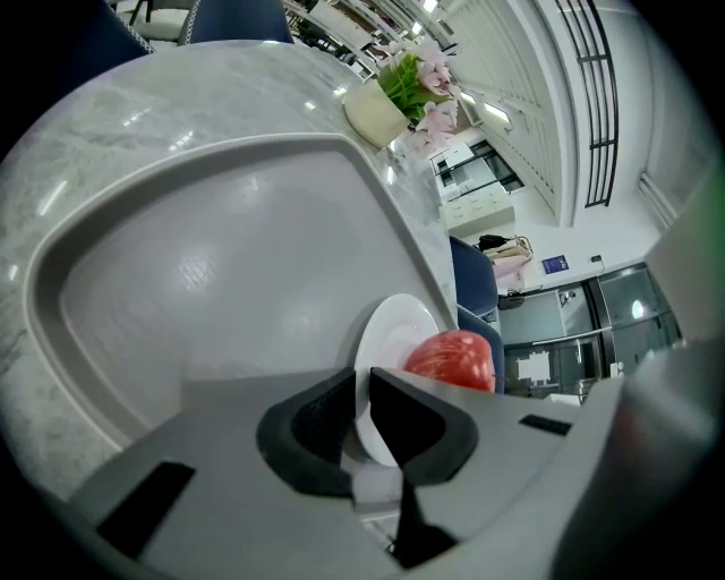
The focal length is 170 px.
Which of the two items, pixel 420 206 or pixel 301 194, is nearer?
pixel 301 194

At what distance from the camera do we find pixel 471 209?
3.111 m

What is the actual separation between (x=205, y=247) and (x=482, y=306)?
2.525 ft

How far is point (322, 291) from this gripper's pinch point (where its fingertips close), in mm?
62

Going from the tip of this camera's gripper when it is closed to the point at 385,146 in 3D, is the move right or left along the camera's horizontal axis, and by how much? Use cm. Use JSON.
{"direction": "right", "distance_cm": 4.0}

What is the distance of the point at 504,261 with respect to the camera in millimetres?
2274

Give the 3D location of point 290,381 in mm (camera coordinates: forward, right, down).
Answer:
(89, -41, 54)

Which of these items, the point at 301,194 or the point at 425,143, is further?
the point at 425,143

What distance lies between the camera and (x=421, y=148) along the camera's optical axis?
23.9cm

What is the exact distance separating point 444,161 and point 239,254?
240.80 inches

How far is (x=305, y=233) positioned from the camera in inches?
4.50

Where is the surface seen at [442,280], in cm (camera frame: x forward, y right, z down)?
(33.8, 17.0, -1.8)

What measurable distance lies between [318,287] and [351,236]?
0.059m

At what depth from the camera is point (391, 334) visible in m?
0.135

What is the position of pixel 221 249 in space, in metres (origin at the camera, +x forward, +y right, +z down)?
(0.075, -0.074, -0.021)

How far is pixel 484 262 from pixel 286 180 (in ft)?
2.723

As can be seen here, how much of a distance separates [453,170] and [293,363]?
18.676 feet

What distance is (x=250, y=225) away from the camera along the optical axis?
0.088 metres

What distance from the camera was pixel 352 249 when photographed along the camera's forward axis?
5.68 inches

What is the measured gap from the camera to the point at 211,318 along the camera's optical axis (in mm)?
68

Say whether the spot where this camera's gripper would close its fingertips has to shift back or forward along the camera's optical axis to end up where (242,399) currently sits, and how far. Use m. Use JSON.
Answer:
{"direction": "back", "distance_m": 0.041}

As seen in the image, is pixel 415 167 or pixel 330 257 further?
pixel 415 167

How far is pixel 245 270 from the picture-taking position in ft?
0.274

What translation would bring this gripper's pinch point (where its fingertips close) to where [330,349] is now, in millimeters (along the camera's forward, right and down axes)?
(2, -29, -12)

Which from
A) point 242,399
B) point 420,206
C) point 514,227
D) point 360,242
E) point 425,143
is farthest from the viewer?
point 514,227

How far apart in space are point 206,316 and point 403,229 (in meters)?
0.200

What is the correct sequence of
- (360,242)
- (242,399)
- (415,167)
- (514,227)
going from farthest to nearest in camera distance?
(514,227) → (415,167) → (360,242) → (242,399)
